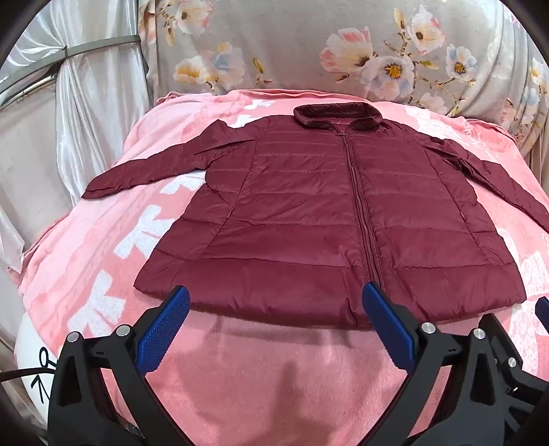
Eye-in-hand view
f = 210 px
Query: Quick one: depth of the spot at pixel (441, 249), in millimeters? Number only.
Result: 181
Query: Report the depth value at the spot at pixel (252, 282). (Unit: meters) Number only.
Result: 0.182
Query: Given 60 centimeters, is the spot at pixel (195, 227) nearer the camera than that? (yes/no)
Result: Yes
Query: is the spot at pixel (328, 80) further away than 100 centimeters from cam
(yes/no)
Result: No
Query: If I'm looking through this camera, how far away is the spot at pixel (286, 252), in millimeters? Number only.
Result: 208
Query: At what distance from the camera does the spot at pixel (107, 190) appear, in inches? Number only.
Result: 15.9
